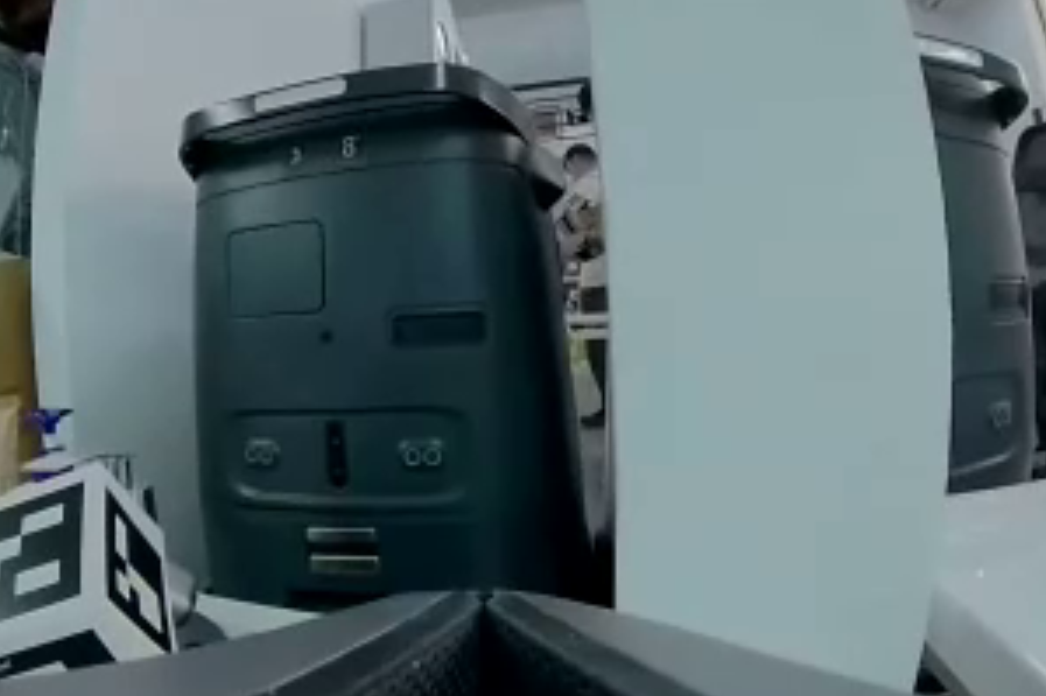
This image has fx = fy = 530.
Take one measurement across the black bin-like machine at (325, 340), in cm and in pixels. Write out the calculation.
Real size ≈ 52.7 cm
Opposite edges: (198, 350), (561, 324)
Apparent size = √((561 − 198)² + (350 − 324)²) = 364 px
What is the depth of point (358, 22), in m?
1.805
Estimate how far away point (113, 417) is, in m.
0.762
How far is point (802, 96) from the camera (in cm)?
26.7
